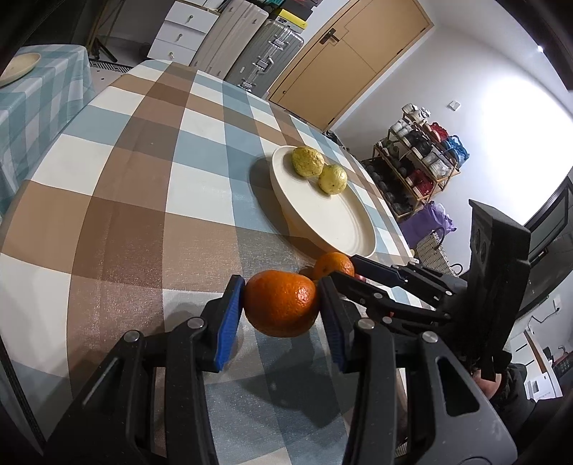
The z-distance from the camera to the plate located at (322, 211) is 12 in.
Between the surface at (444, 299) and the surface at (407, 241), the one closer to the camera is the surface at (444, 299).
Depth comparison of the surface at (329, 70) and the surface at (240, 254): the farther is the surface at (329, 70).
The estimated depth of the surface at (347, 127) from the camera is 95 in.
In this image, the depth of the surface at (222, 237) is roughly 7 in.
